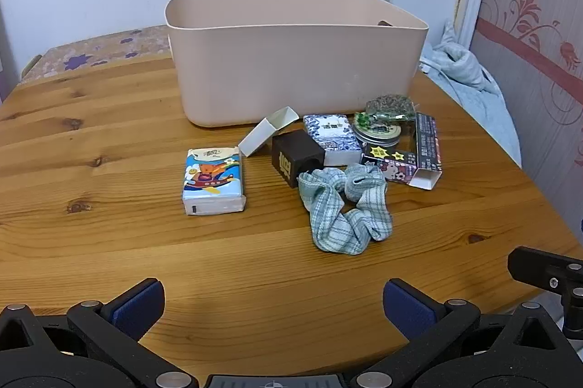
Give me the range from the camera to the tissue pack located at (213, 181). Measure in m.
Approx. 0.270 metres
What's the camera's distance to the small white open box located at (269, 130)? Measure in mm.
Approx. 286 millimetres
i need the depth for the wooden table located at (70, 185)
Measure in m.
Approx. 0.294 metres
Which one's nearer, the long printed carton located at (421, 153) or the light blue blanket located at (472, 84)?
The long printed carton
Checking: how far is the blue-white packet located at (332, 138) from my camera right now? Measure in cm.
Approx. 31.8 centimetres
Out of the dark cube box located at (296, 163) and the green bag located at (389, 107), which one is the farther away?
The green bag
